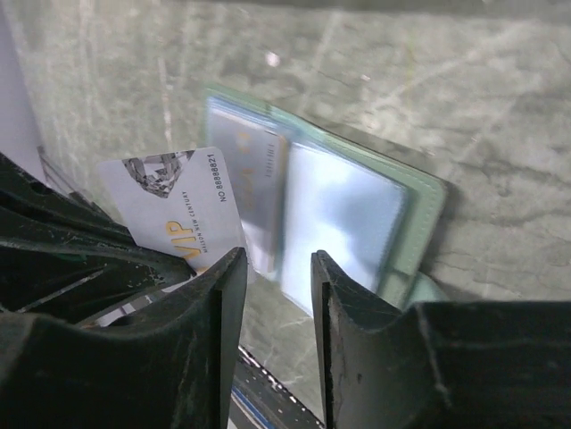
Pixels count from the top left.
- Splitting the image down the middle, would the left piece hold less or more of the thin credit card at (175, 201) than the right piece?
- More
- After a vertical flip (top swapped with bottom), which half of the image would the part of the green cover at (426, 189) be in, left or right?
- Right
